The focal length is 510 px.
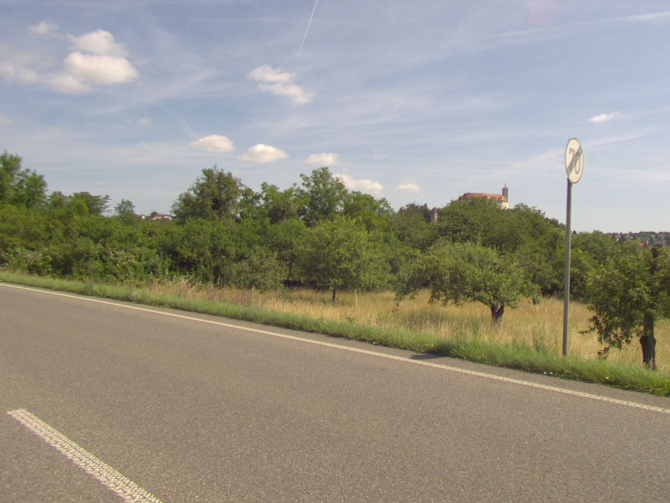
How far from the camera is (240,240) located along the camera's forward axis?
43.1 meters

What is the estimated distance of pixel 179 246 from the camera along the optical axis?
39.6 m

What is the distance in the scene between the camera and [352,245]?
29510 mm

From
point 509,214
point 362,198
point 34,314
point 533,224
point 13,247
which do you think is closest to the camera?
point 34,314

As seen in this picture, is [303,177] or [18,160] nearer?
[18,160]

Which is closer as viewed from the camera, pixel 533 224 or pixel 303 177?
pixel 303 177

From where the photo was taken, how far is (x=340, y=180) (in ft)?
194

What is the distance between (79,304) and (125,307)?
4.74 ft

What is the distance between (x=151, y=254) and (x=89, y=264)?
15.3ft

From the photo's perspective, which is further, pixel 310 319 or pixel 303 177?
pixel 303 177

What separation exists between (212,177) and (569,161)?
41.1 m

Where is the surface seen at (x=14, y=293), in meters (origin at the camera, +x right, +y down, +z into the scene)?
(-9.04, 1.14, 15.33)

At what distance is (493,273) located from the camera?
19886 millimetres

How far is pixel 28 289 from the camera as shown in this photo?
1671cm

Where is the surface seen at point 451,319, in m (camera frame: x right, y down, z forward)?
(6.19, 3.49, 26.92)

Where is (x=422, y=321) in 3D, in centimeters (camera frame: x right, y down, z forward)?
(388, 300, 2260)

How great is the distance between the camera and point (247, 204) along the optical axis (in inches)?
1979

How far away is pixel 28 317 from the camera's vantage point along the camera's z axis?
10335 millimetres

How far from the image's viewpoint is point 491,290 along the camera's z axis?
67.2ft

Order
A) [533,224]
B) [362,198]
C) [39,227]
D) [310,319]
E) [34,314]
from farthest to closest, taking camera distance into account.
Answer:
[533,224], [362,198], [39,227], [310,319], [34,314]

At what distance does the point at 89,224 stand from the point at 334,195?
1013 inches

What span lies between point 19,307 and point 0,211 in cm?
4249

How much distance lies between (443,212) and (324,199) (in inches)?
817
